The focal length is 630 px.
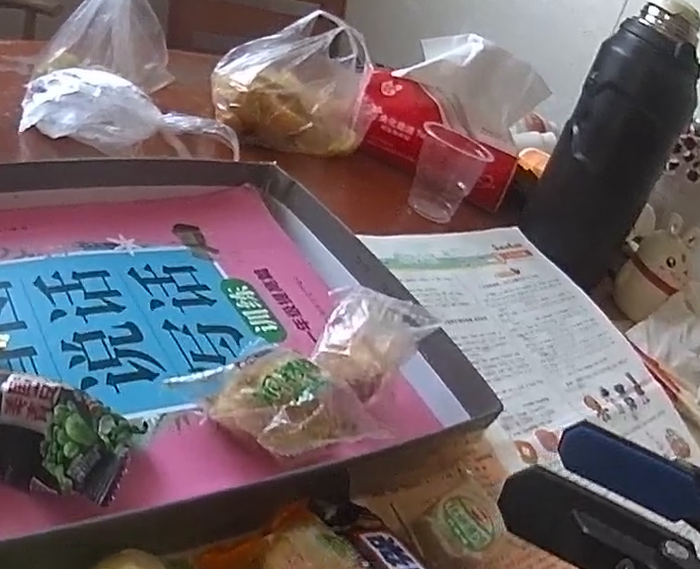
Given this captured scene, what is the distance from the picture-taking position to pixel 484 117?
25.04 inches

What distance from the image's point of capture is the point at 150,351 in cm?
26.7

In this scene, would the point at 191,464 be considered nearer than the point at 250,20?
Yes

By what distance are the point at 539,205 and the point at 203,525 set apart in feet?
1.590

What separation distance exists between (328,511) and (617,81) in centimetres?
45.7

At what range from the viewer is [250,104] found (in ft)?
1.755

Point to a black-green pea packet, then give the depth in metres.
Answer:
(58, 435), 0.183 metres

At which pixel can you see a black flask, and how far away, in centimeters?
(618, 128), 52.1 centimeters

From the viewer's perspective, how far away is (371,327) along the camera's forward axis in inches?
11.00

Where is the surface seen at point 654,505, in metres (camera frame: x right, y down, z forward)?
(0.113, 0.068, 0.196)

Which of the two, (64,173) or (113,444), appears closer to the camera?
(113,444)

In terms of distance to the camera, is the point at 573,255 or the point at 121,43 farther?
the point at 573,255

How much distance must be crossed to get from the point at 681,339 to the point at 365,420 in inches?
17.31

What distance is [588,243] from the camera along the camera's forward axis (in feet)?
1.859

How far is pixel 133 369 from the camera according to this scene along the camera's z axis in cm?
25.4

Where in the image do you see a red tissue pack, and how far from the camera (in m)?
(394, 115), 0.620 m

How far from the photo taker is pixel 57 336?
0.252 m

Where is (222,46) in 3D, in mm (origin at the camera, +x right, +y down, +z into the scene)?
(-241, -521, 1285)

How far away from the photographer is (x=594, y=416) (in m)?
0.409

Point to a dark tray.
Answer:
(424, 373)

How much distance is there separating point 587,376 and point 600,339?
0.202 feet
